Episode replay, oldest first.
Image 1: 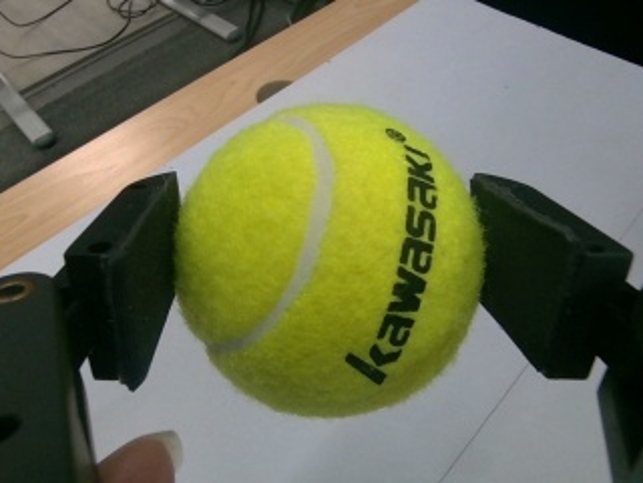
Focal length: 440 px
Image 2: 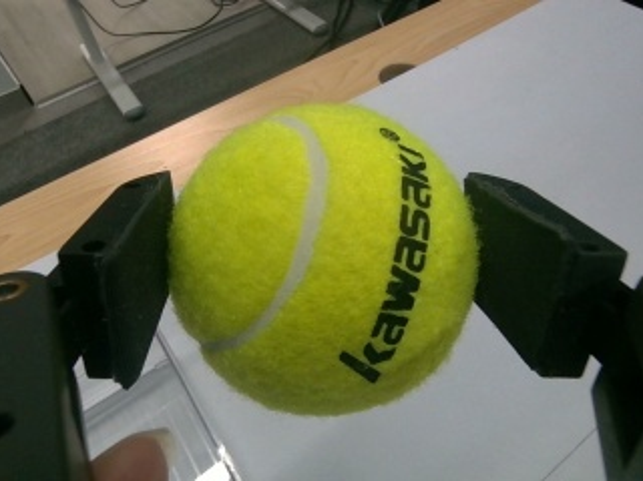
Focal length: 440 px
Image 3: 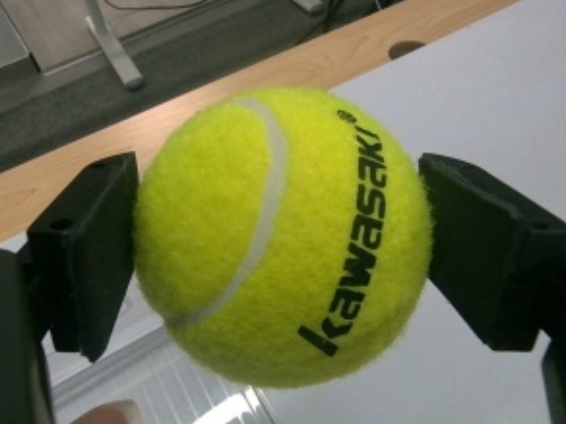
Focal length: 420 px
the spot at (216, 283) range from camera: 8.5 centimetres
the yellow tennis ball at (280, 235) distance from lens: 8.2 centimetres
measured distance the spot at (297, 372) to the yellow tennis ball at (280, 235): 3.2 centimetres
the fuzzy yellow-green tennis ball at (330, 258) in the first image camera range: 8.2 centimetres
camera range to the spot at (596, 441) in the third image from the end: 24.5 centimetres
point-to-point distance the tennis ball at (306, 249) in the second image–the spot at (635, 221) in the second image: 33.3 centimetres
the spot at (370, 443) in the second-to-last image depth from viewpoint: 23.7 centimetres
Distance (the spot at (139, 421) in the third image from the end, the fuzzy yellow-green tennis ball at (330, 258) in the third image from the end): 21.8 centimetres
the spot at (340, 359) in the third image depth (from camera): 9.0 centimetres
